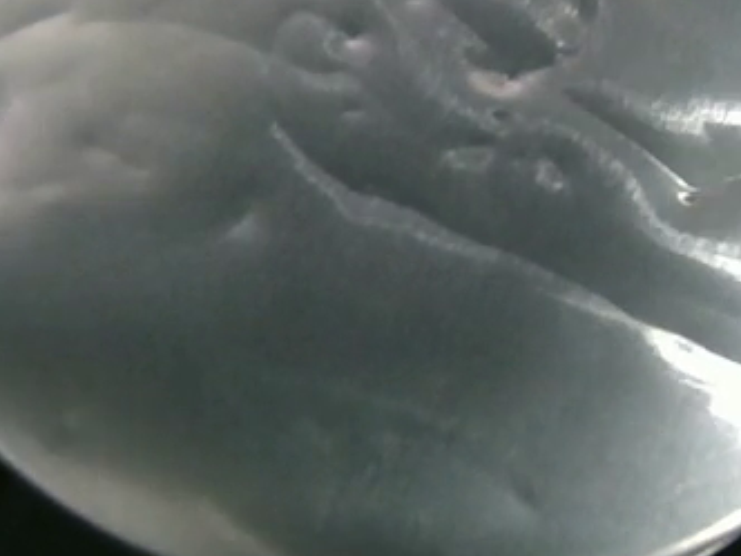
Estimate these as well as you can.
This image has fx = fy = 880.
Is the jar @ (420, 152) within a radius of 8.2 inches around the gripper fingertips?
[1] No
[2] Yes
[2]
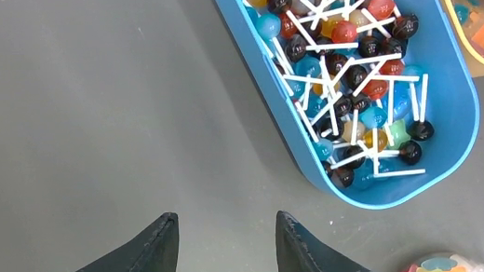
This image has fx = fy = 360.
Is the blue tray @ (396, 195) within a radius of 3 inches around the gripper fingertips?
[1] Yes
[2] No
[2]
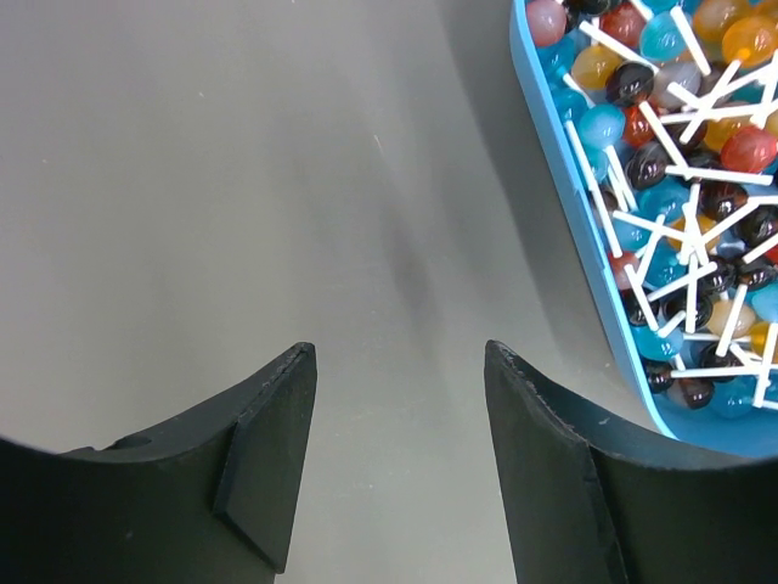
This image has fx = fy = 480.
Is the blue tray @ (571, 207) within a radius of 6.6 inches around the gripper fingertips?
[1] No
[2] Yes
[2]
